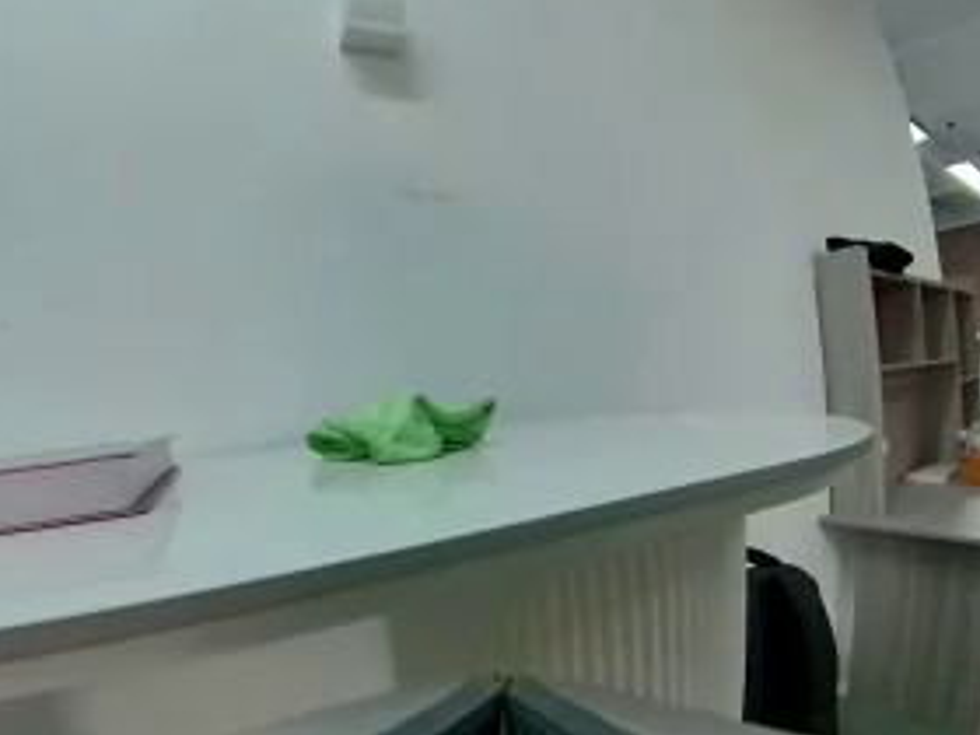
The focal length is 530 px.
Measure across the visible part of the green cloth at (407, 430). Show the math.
True size ≈ 12.6 cm
Edge pixels: (313, 430), (484, 430)
Size in the image = 484 − 313 = 171 px
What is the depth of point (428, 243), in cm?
66.0
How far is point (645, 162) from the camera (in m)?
0.819
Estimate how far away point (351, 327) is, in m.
0.619
